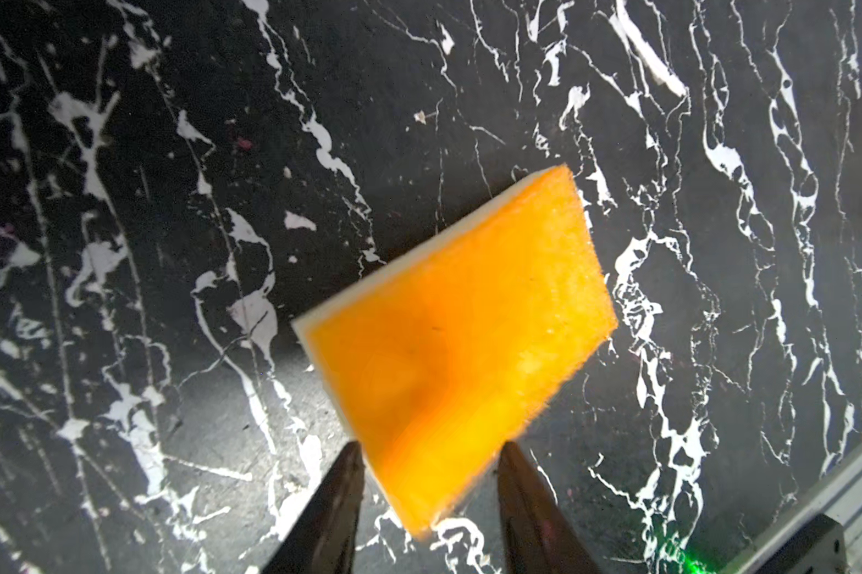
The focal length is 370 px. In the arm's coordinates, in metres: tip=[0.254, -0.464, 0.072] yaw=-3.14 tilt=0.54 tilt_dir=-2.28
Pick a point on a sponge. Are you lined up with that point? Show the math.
Sponge: at (460, 343)
Where the gripper would land: (410, 422)
Offset right in the picture ≈ 0.019 m
Offset up in the picture ≈ 0.020 m
Picture right, in the arm's axes = (cos(yaw), sin(yaw)) = (cos(-3.14), sin(-3.14)) = (-1.000, -0.002)
Picture up, in the arm's axes = (-sin(yaw), cos(yaw)) = (0.002, -1.000)
Move = offset right · picture right + offset up · picture up = 0.019 · (-1.000, -0.002) + 0.020 · (0.002, -1.000) = (-0.019, -0.020) m
Target = tip + move = (0.254, -0.464) + (-0.019, -0.020) = (0.235, -0.484) m
Length of the move = √((-0.019)² + (-0.020)²) = 0.028 m
Lined up (within 0.02 m)? 0.028 ≥ 0.02, so no
